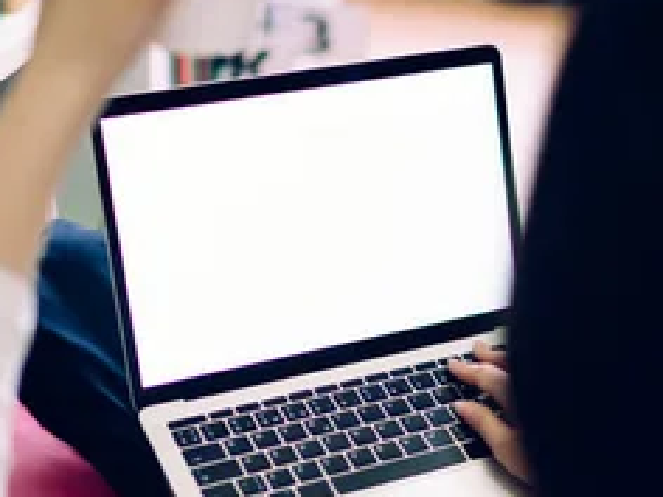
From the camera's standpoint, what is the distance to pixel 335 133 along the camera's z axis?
44.4 inches

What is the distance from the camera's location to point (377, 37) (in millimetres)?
4187

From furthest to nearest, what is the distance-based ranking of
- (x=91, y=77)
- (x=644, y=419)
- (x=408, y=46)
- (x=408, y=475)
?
(x=408, y=46) → (x=408, y=475) → (x=91, y=77) → (x=644, y=419)

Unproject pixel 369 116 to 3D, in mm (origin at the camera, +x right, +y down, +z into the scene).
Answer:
(31, -108, 1140)

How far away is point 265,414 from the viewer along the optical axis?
1.06 m

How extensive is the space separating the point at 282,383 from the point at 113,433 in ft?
0.47

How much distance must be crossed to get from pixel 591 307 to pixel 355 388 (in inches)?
23.4

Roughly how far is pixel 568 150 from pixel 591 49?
39 mm

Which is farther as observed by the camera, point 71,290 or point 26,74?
point 71,290

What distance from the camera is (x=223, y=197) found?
3.55ft

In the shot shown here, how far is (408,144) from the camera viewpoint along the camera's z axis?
116 centimetres

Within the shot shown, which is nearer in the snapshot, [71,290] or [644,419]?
[644,419]

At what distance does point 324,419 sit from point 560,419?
532mm

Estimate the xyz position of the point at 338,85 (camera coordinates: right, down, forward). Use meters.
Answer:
(0.01, -0.13, 1.12)

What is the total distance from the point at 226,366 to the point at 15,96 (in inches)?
17.4

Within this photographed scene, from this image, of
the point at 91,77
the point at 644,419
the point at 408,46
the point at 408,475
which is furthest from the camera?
the point at 408,46

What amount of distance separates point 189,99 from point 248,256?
129mm

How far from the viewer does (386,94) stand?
1.15m

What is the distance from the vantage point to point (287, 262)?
111cm

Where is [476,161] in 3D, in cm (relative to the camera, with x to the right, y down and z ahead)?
(13, -8, 120)

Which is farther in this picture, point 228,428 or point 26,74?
point 228,428

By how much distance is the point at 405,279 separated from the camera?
3.81ft

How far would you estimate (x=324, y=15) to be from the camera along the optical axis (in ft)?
7.54
